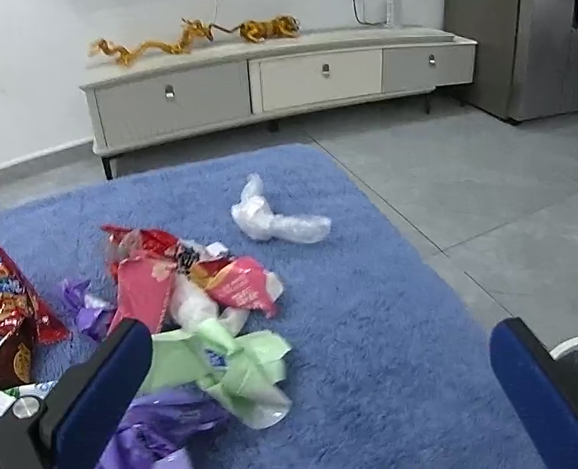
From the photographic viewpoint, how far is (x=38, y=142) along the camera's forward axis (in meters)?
1.518

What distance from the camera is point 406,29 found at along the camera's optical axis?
68.74 inches

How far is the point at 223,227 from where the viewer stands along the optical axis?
1.232 ft

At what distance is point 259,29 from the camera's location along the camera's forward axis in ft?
4.912

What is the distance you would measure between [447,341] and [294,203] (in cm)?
20.9

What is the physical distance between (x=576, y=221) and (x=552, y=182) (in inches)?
10.47

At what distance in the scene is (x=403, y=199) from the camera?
4.105 feet

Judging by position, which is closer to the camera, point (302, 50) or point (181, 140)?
point (302, 50)

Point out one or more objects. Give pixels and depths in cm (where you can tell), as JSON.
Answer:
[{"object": "white plastic bag", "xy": [273, 221], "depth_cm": 33.8}, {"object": "green bag", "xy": [229, 357], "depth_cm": 21.8}, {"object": "TV stand", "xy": [275, 81], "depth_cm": 151.2}, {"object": "pink wrapper", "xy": [144, 291], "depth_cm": 24.9}, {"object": "blue rug", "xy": [361, 416], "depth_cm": 21.7}, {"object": "purple bag", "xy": [144, 456]}]

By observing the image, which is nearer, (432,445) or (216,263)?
(432,445)

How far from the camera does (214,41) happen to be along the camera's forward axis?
151.0 centimetres

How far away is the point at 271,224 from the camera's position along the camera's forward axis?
0.338m

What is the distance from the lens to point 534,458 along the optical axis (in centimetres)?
17.2

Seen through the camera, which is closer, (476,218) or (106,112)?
(476,218)

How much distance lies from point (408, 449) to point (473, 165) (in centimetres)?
143.2

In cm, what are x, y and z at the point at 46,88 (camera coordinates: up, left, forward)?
(59.0, 104.7, 140.8)

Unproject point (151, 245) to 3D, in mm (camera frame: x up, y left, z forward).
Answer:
(-10, 106, 299)

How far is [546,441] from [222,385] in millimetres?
172
